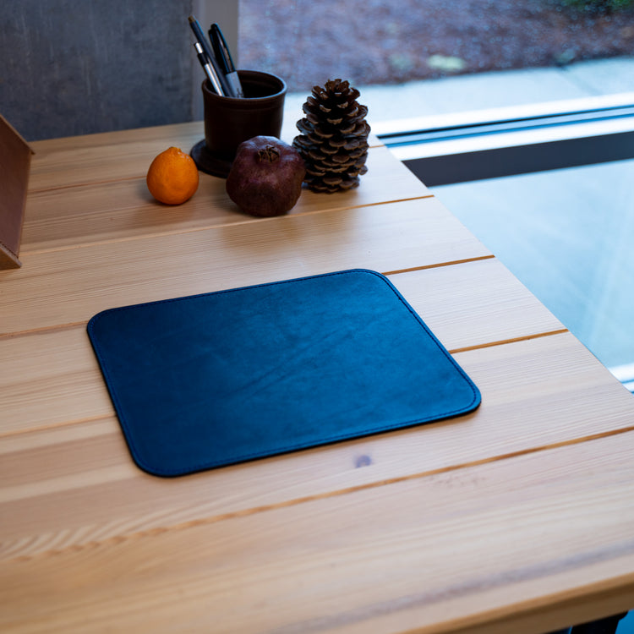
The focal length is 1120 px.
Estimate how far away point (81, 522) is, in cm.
68.6
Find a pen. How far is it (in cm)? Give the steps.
Pixel: (210, 57)
Opposite edges: (190, 15), (229, 96)
Apparent size = sqrt((229 - 190)**2 + (96 - 15)**2) = 90 px
Actual size ~ 7.7 cm
Distance from the camera = focal length * actual size / apparent size = 1120 * 7.7 / 90 = 95.8 cm
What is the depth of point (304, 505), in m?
0.693
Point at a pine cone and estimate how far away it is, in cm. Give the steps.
Pixel: (333, 137)
Opposite edges: (331, 191), (335, 79)
Apparent size = sqrt((335 - 331)**2 + (191 - 79)**2) = 112 px
Actual size ~ 9.4 cm
Distance from the camera = focal length * actual size / apparent size = 1120 * 9.4 / 112 = 94.0 cm
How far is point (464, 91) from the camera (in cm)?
124.9
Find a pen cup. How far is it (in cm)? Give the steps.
Pixel: (238, 119)
Opposite edges: (197, 165), (277, 76)
Apparent size = sqrt((277 - 197)**2 + (165 - 76)**2) = 120 px
Actual size ~ 10.4 cm
Distance from the camera = focal length * actual size / apparent size = 1120 * 10.4 / 120 = 97.1 cm
